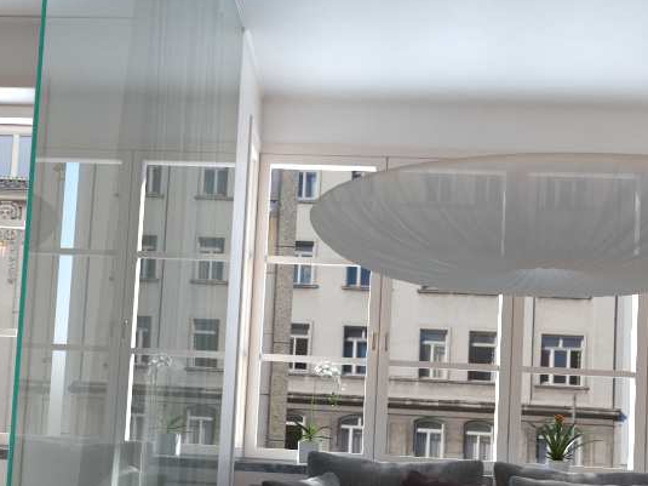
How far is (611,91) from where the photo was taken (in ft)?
18.7

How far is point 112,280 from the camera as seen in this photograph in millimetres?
2571

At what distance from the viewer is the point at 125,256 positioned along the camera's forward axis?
8.89 feet

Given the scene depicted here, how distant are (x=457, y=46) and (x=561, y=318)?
55.1 m

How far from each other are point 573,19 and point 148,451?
9.26 feet

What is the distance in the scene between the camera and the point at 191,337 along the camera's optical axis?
381cm

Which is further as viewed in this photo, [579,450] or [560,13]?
[579,450]

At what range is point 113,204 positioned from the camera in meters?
2.57

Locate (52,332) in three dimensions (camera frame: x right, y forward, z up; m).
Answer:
(-0.54, 2.08, -0.18)

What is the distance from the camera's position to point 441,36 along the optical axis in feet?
16.6

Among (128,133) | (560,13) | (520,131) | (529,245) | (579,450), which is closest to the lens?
(128,133)

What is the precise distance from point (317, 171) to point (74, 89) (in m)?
63.2

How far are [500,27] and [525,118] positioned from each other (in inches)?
41.5

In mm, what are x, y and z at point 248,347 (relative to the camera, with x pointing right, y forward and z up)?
(-402, 5709, -557)

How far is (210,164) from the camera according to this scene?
4122 mm

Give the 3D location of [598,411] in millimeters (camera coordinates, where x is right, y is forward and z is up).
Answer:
(14373, 56696, -8855)

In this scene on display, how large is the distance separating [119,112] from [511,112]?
3.63 meters

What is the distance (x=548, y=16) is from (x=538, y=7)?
10 cm

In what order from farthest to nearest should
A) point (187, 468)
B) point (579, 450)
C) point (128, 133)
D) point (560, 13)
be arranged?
point (579, 450), point (560, 13), point (187, 468), point (128, 133)

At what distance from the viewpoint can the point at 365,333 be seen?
62.5 metres

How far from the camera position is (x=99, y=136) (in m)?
2.42

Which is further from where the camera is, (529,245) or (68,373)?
(529,245)

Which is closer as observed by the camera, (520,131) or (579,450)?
(520,131)
